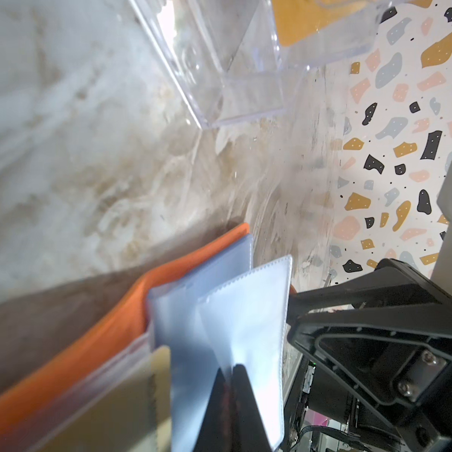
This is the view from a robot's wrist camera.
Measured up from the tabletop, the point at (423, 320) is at 9 centimeters.
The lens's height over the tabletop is 6 centimeters.
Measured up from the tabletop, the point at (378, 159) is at 7 centimeters.
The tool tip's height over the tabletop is 2 centimeters.
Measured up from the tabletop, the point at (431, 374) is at 10 centimeters.
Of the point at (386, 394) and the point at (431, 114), the point at (431, 114) is higher.
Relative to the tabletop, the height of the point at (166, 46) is 0 centimeters.
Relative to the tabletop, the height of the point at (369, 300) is 7 centimeters.
